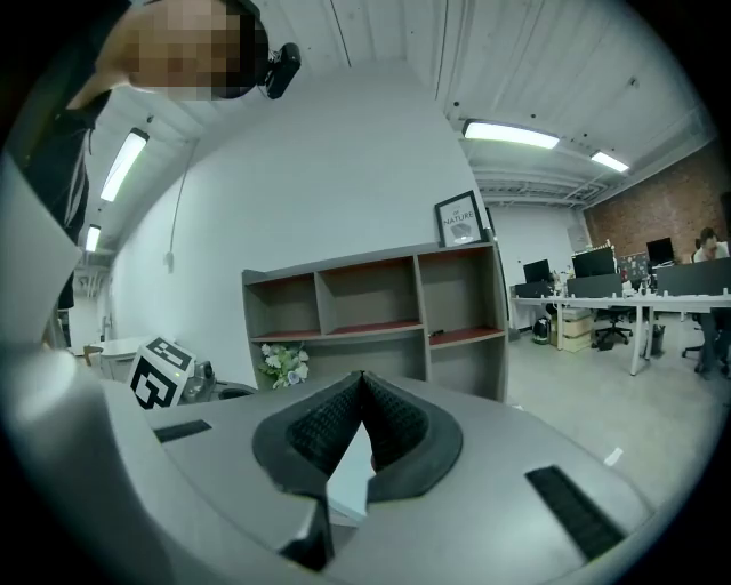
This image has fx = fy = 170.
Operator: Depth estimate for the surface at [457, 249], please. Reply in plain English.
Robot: 0.476m or so.
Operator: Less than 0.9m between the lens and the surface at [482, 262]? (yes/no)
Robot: yes
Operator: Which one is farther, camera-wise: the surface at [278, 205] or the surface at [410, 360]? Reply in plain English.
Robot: The surface at [278, 205] is more distant.
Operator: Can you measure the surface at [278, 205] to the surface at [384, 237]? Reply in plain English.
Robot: Roughly 0.524m.
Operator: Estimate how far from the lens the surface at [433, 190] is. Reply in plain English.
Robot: Around 0.615m.
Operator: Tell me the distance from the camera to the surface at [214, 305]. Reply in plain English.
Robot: 0.739m or so.
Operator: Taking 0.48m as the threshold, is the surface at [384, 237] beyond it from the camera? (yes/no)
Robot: yes
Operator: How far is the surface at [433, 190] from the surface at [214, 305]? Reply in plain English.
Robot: Best guess: 1.192m.
